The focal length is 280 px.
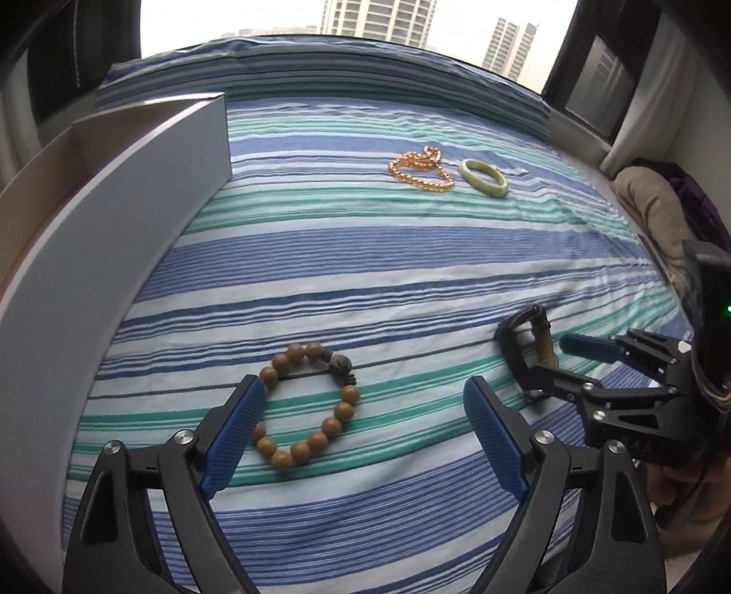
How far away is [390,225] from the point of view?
258 mm

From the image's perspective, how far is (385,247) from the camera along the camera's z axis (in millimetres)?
240

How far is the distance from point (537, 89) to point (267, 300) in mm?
1131

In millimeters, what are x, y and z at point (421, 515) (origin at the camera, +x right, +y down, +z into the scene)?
(34, 126, 129)

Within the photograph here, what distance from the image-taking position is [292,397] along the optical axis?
0.159 metres

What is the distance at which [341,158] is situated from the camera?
1.038 ft

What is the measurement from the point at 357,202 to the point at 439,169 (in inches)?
5.82

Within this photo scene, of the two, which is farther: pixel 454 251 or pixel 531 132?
pixel 531 132

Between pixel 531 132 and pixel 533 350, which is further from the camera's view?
pixel 531 132

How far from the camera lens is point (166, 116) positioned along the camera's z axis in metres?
0.186

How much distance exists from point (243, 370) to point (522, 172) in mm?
508

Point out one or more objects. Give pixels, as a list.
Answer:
- wooden bead bracelet (305,405)

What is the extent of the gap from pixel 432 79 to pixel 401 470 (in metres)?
0.710

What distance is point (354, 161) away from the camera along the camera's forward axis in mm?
316

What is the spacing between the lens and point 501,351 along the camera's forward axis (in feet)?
0.653

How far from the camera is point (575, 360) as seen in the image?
0.209m

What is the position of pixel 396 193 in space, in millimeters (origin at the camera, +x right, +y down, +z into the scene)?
(37, -118, 290)

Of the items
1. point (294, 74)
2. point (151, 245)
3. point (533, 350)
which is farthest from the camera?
point (294, 74)
